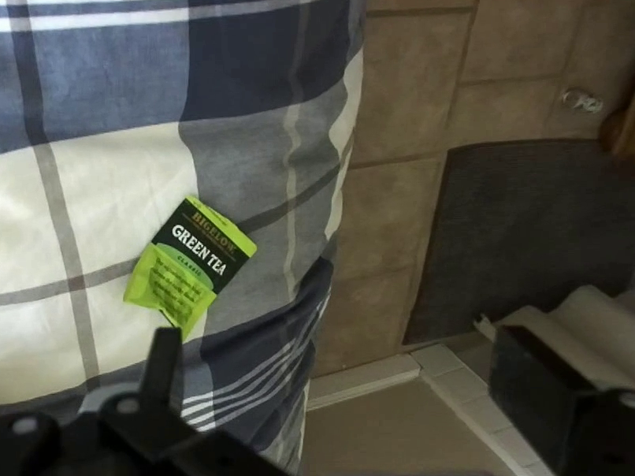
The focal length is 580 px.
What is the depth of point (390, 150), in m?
1.268
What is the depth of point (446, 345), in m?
1.697
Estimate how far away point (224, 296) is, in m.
0.385
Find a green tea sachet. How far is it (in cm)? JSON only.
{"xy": [198, 251], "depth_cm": 35.3}
